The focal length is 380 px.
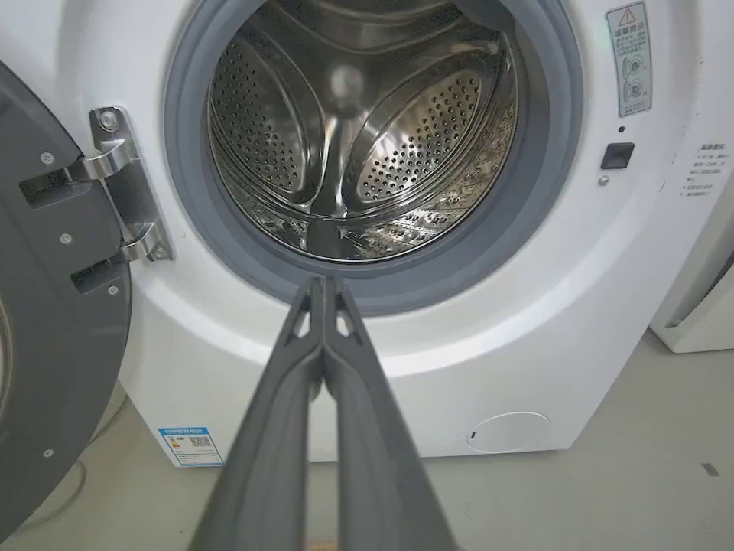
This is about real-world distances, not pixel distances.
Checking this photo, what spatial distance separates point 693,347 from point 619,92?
69.9 centimetres

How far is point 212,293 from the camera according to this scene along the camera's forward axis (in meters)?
0.387

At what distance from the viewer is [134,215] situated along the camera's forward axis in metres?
0.317

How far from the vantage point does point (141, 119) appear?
27.7cm

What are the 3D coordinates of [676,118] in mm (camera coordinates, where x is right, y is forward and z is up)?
(241, 304, 123)

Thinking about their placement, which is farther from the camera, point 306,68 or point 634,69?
point 306,68

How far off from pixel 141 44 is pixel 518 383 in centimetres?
51.4

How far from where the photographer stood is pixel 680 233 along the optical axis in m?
0.363

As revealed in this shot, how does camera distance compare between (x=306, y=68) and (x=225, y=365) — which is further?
(x=306, y=68)

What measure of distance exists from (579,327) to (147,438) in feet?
2.264

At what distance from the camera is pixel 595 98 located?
0.989ft

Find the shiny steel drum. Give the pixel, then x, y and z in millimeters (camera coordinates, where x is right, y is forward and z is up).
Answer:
(364, 152), at (-7, 699, 228)

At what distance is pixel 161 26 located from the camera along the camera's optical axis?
9.51 inches

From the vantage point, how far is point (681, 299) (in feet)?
2.468

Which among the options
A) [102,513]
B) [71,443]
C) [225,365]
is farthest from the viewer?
[102,513]

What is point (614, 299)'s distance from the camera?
1.338 ft

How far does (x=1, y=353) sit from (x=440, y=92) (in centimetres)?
67.3

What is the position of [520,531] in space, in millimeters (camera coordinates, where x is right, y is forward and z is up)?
(209, 535, -351)
